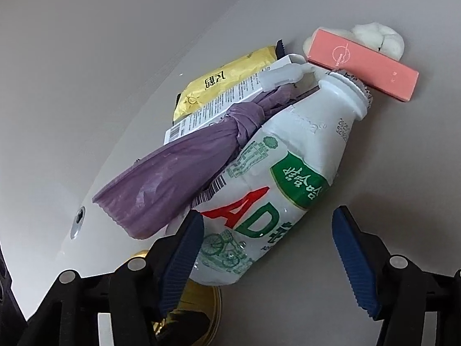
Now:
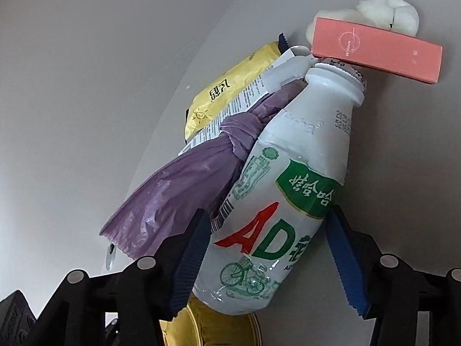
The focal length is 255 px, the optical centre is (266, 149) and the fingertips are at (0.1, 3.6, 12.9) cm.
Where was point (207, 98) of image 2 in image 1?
[201, 85]
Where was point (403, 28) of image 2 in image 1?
[389, 52]
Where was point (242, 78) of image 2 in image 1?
[238, 73]
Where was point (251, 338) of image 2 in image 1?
[212, 300]
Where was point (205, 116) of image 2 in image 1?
[196, 102]
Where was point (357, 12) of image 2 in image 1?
[351, 33]
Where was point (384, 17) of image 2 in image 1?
[374, 41]
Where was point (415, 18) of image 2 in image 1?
[401, 46]
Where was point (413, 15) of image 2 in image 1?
[400, 43]
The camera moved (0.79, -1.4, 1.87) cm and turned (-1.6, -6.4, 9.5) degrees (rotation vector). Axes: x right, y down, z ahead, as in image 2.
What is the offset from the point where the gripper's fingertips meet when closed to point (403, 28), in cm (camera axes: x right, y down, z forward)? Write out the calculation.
In image 1: (389, 52)
Lens distortion: too large to triangulate
Depth ≈ 12.7 cm
Right of the camera ≈ 8.4 cm
Down from the camera ≈ -7.5 cm
From the fingertips = (right, down, depth) - fingertips = (8.4, -7.5, 12.7) - (0.1, 3.6, 12.9) = (8.3, -11.1, -0.2) cm
Is that point where the fingertips would close? no
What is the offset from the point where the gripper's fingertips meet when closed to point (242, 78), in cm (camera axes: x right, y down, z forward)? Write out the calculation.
In image 1: (238, 73)
Lens distortion: too large to triangulate
Depth ≈ 21.3 cm
Right of the camera ≈ -2.1 cm
Down from the camera ≈ -6.1 cm
From the fingertips = (right, down, depth) - fingertips = (-2.1, -6.1, 21.3) - (0.1, 3.6, 12.9) = (-2.2, -9.7, 8.4) cm
Is that point where the fingertips would close? no
